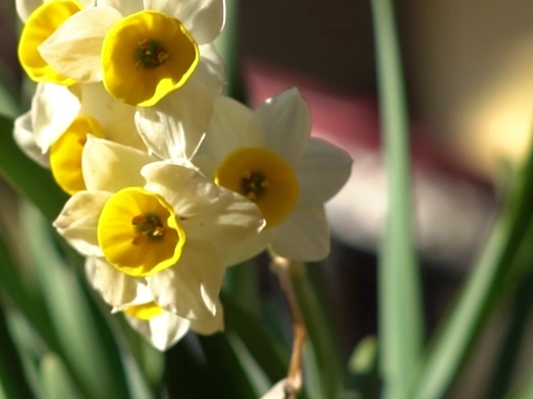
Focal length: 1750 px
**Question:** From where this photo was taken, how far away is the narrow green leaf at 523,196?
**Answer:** 19.0 in

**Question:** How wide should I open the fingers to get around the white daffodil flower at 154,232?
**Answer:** 1.5 in

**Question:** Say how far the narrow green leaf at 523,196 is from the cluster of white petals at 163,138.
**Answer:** 6.0 in

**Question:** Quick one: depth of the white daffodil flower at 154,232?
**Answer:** 14.5 in

